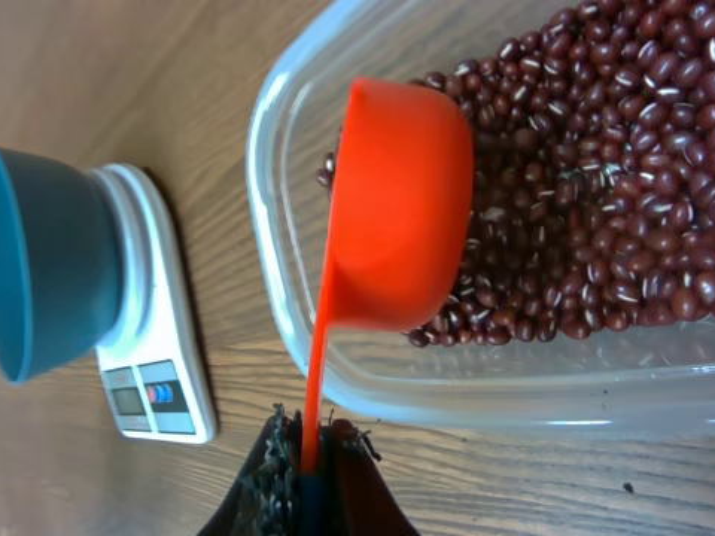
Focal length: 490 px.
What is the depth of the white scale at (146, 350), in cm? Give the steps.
True size ≈ 21.1 cm
Edges: (108, 166), (167, 440)
Size in pixels = √((167 − 108)² + (440 − 166)²) = 280 px
Depth = focal length × true size / size in pixels = 490 × 21.1 / 280 = 36.9 cm
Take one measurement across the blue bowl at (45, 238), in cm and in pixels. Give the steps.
True size ≈ 13.8 cm
Edges: (34, 155), (60, 365)
Size in pixels = √((60 − 34)² + (365 − 155)²) = 212 px
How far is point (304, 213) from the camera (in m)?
0.166
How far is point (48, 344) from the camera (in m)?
0.299
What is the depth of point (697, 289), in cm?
11.4
